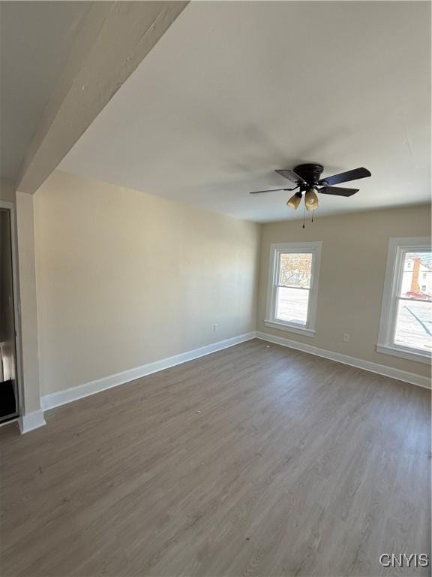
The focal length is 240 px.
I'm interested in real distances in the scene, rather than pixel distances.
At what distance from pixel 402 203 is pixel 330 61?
2.99m

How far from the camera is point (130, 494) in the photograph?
65.6 inches

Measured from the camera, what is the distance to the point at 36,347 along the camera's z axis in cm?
229

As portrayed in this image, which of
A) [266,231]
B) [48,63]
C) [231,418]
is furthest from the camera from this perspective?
[266,231]

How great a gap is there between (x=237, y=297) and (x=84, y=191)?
3.14 meters

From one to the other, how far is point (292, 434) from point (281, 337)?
2.72 meters

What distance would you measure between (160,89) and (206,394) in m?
2.89

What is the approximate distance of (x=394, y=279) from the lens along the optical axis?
3.55 m

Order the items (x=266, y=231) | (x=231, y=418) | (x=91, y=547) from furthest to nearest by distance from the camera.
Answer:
1. (x=266, y=231)
2. (x=231, y=418)
3. (x=91, y=547)

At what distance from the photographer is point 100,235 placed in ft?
9.09

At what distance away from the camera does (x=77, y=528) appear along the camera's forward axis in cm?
145

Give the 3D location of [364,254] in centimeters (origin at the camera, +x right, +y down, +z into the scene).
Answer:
(236, -54, 382)

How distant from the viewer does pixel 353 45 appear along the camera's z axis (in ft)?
3.28

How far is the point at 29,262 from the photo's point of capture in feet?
7.20

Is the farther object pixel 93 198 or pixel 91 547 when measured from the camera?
pixel 93 198

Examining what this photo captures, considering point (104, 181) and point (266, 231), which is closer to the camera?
point (104, 181)

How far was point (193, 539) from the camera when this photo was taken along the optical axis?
141 centimetres

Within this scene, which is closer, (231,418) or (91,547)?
(91,547)

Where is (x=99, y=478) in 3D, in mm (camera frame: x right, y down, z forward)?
(-862, 1400, 1781)

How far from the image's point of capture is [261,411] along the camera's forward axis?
2.66 m

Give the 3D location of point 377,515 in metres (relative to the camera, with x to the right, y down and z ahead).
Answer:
(1.06, 1.49, 1.59)

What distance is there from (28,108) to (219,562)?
267 centimetres

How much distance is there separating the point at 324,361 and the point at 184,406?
8.56ft
